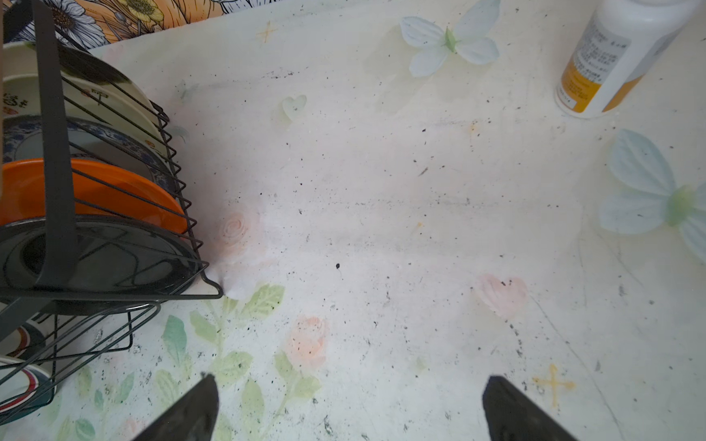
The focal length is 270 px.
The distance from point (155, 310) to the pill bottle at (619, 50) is forty-seven centimetres.
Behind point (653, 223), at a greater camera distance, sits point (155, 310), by ten centimetres.
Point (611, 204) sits twenty-two centimetres from the camera.
